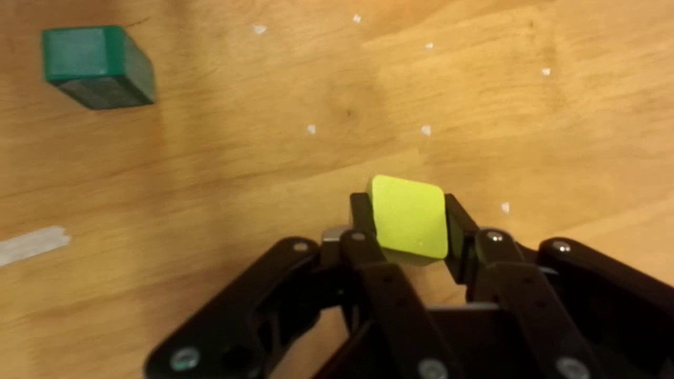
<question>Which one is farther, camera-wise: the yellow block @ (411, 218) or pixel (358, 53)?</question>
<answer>pixel (358, 53)</answer>
